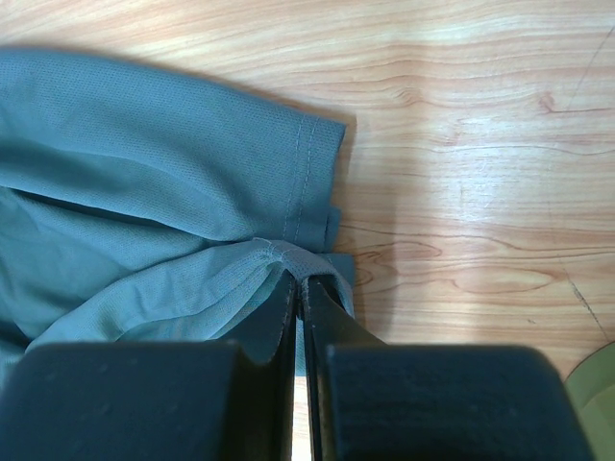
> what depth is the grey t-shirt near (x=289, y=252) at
I'd say 162 millimetres.
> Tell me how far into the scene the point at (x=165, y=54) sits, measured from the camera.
I'd say 182 millimetres.
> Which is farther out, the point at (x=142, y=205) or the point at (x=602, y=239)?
Probably the point at (x=142, y=205).
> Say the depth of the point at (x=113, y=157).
It's roughly 209 millimetres from the lens.
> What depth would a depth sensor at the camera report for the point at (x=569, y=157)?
Estimated at 152 millimetres.
